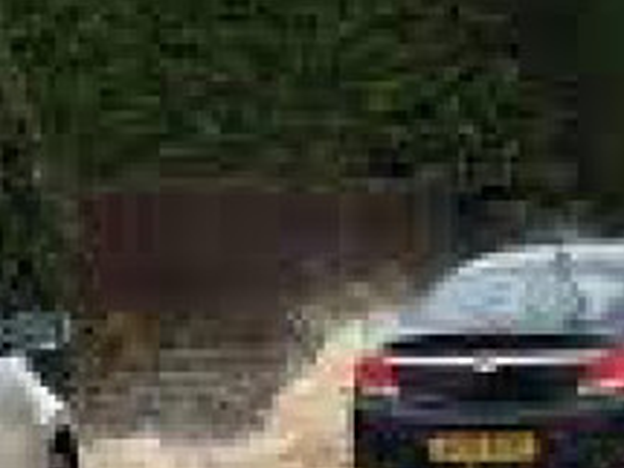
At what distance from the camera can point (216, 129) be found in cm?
3838

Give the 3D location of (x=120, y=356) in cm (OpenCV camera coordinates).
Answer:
(-139, 89, 3516)

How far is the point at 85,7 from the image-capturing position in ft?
121

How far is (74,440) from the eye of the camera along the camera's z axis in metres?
19.0

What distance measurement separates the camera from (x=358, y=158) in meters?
40.6

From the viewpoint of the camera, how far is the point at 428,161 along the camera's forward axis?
137 feet

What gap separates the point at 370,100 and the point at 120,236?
4.82 m

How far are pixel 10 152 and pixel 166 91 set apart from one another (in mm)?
8234

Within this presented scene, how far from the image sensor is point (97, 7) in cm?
3709

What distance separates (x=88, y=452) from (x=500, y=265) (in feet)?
12.9

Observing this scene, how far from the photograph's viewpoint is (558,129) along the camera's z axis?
43815 millimetres

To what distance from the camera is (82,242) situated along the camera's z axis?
3581 cm

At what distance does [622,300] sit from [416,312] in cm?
106

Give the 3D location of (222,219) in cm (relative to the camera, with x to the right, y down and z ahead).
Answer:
(-70, -11, 3743)

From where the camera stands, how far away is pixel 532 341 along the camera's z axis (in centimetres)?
2269

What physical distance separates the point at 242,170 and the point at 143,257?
251cm

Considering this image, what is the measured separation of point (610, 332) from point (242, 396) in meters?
10.0

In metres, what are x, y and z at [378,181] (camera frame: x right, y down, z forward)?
(0.56, -0.44, 40.36)
